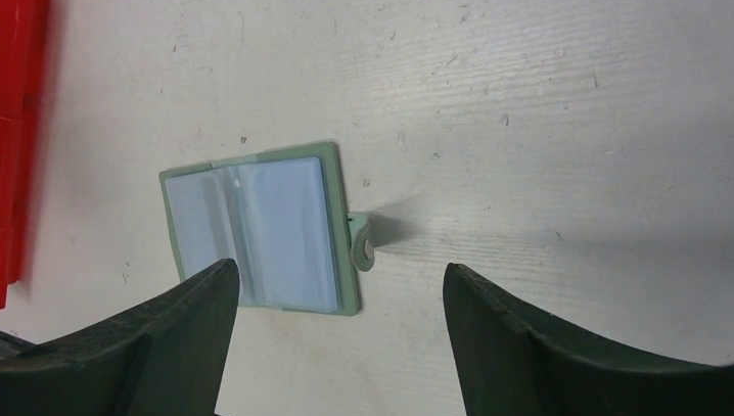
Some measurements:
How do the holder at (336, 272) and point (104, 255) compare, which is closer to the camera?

the holder at (336, 272)

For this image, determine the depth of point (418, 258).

0.24m

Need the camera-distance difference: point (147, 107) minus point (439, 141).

0.10m

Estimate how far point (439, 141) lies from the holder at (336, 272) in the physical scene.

0.10m

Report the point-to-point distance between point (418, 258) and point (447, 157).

0.06m

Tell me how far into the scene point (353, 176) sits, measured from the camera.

0.25m

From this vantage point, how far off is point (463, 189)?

0.22m

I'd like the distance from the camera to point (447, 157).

0.23m

